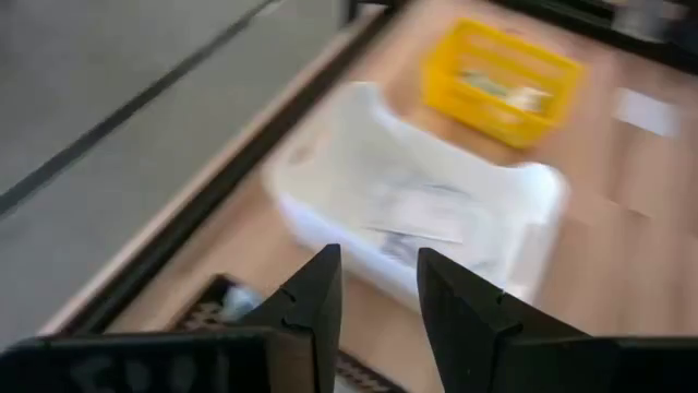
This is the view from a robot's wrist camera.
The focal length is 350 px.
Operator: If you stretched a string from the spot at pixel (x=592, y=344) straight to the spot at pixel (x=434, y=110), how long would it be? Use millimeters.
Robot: 391 millimeters
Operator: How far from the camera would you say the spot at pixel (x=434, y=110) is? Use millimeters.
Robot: 407 millimeters
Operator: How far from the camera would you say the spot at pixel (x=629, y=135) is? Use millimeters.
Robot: 405 millimeters
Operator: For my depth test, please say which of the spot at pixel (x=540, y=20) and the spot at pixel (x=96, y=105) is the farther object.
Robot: The spot at pixel (x=96, y=105)
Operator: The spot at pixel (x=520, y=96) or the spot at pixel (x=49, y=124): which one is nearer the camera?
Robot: The spot at pixel (x=520, y=96)
